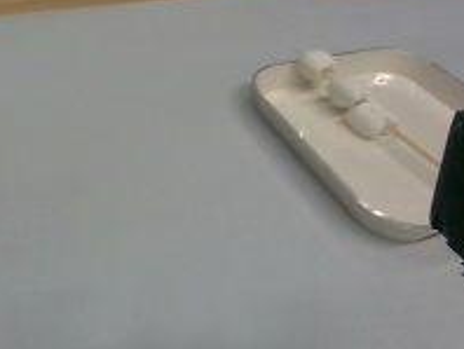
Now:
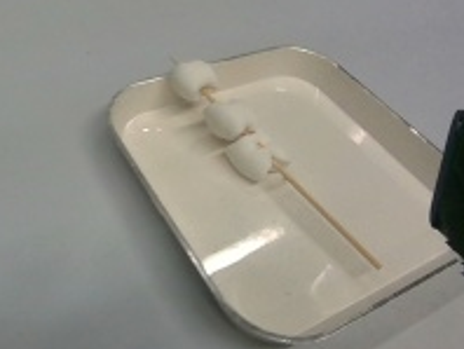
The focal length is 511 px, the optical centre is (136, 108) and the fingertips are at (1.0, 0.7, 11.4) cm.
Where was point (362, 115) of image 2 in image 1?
[452, 100]
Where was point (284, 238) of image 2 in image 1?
[398, 177]
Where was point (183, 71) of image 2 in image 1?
[309, 56]
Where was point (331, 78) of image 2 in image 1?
[426, 72]
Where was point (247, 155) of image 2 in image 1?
[363, 118]
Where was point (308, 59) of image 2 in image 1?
[405, 58]
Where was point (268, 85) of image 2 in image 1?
[370, 78]
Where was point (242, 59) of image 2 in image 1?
[350, 56]
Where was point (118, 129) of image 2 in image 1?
[262, 94]
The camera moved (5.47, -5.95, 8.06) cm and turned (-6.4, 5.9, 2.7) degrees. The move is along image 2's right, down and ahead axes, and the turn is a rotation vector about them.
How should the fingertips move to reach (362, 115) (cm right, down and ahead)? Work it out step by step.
In image 1: (452, 100)
Lens distortion: small
Corrected for the turn = (452, 100) rotated by (6.4, -5.9, -2.7) degrees = (384, 32)
Disparity in y = 32 − 115 = -83 px
Pixels from centre = 32 − 108 = -76 px
Depth = (focal length × move down − pixels from centre × move ahead) / disparity = (511 × (-5.95) − (-76) × 8.06) / (-83) = (-3040.45 − (-612.56)) / (-83) = -2427.89 / (-83) = 29.3 cm
Right of the camera = (x − centre x) × depth / focal length = (362 − 136) × 29.3 / 511 = 13.0 cm
Down from the camera = (y − centre y) × depth / focal length = (115 − 108) × 29.3 / 511 = 0.4 cm
Offset = (right, down, depth) − fingertips = (13.0, 0.4, 29.3) − (1.0, 0.7, 11.4) = (12.0, -0.3, 17.9) cm
Between the fingers? no
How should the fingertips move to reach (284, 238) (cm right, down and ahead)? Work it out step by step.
In image 1: (398, 177)
Lens distortion: small
Corrected for the turn = (398, 177) rotated by (6.4, -5.9, -2.7) degrees = (334, 107)
Disparity in y = 107 − 238 = -131 px
Pixels from centre = 107 − 108 = -1 px
Depth = (focal length × move down − pixels from centre × move ahead) / disparity = (511 × (-5.95) − (-1) × 8.06) / (-131) = (-3040.45 − (-8.06)) / (-131) = -3032.39 / (-131) = 23.1 cm
Right of the camera = (x − centre x) × depth / focal length = (284 − 136) × 23.1 / 511 = 6.7 cm
Down from the camera = (y − centre y) × depth / focal length = (238 − 108) × 23.1 / 511 = 5.9 cm
Offset = (right, down, depth) − fingertips = (6.7, 5.9, 23.1) − (1.0, 0.7, 11.4) = (5.7, 5.2, 11.7) cm
Between the fingers? no
